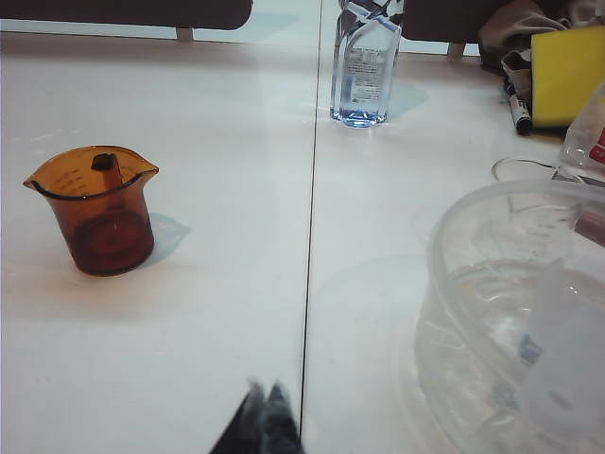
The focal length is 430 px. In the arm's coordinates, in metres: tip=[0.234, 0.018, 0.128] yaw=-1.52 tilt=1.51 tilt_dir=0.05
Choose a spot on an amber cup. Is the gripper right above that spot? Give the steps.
Amber cup: pixel (95, 208)
Going straight down, the gripper lands: below the picture
Offset right in the picture ≈ -0.109 m
Offset up in the picture ≈ 0.141 m
Picture right, in the arm's axes = (cos(yaw), sin(yaw)) = (cos(-1.52), sin(-1.52)) = (0.051, -0.999)
Picture up, in the arm's axes = (-sin(yaw), cos(yaw)) = (0.999, 0.051)
Move = offset right * picture right + offset up * picture up = -0.109 * (0.051, -0.999) + 0.141 * (0.999, 0.051) = (0.135, 0.116) m
Goal = tip + move = (0.234, 0.018) + (0.135, 0.116) = (0.369, 0.134) m
Length of the move = sqrt(0.135^2 + 0.116^2) = 0.178 m
Lined up (within 0.02 m)? 0.178 >= 0.02, so no
